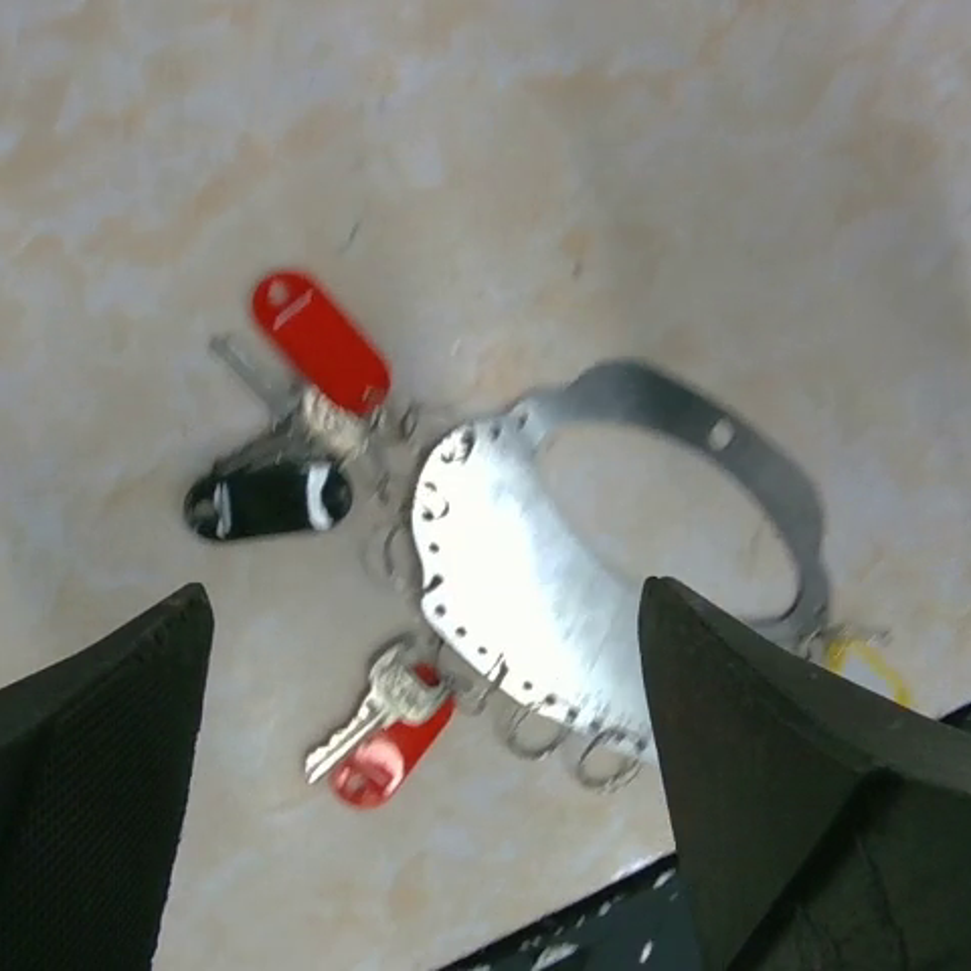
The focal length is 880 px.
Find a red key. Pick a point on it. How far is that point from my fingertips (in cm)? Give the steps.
Where the fingertips would meet: pixel (430, 599), depth ≈ 14.9 cm
Red key: pixel (306, 324), depth ≈ 25.6 cm
Ahead = object depth - fingertip depth = 25.6 - 14.9 = 10.7 cm
Right of the fingertips ≈ -3.6 cm
Down from the fingertips ≈ -6.7 cm
Total distance = √(ahead² + right² + down²) = √(10.7² + (-3.6)² + (-6.7)²) = 13.1 cm
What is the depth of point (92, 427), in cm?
24.4
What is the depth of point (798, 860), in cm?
8.6
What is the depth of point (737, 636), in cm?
11.7
